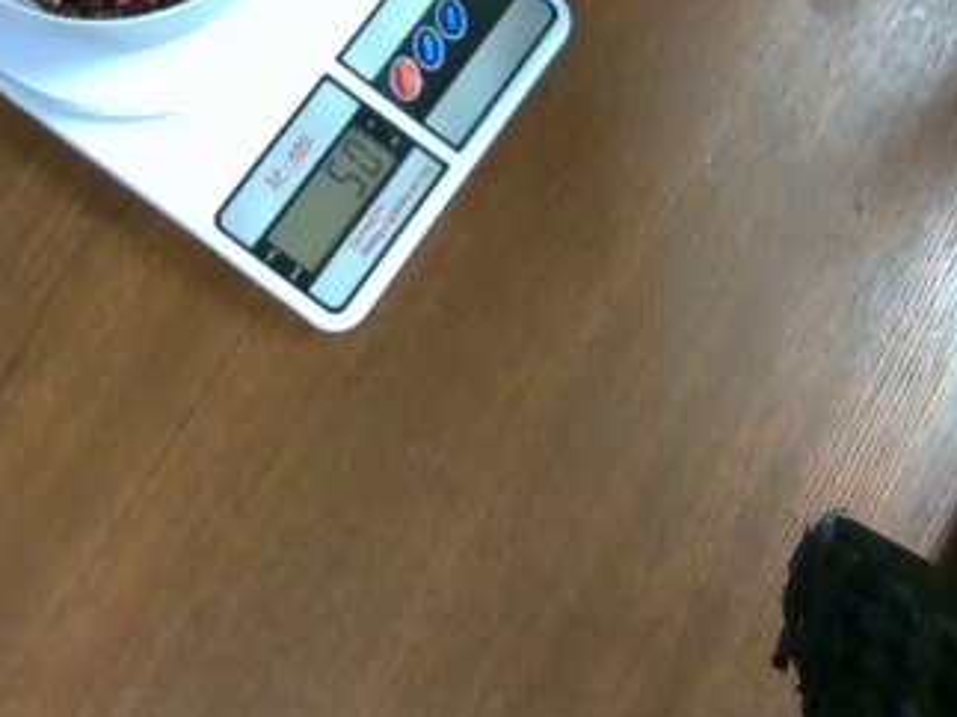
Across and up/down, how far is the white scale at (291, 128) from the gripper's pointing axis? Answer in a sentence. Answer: Shift 2.3 cm left and 4.8 cm down.
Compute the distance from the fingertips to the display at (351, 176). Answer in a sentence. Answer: I estimate 25.3 cm.
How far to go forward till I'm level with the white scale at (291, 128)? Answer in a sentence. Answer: I'd say 25.2 cm.
